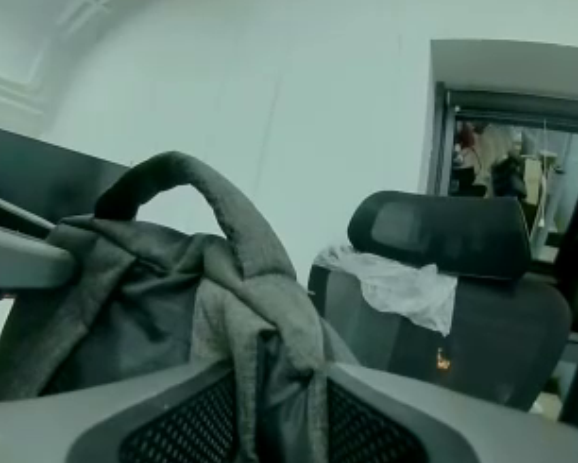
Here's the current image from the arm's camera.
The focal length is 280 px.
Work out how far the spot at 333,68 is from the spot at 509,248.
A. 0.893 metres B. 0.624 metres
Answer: A
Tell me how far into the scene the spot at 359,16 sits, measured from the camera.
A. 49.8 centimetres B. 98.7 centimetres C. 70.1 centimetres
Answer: B
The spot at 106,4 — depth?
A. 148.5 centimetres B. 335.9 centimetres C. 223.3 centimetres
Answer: C
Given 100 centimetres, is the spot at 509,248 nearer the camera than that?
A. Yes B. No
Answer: A
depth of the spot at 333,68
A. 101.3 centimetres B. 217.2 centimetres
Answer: A
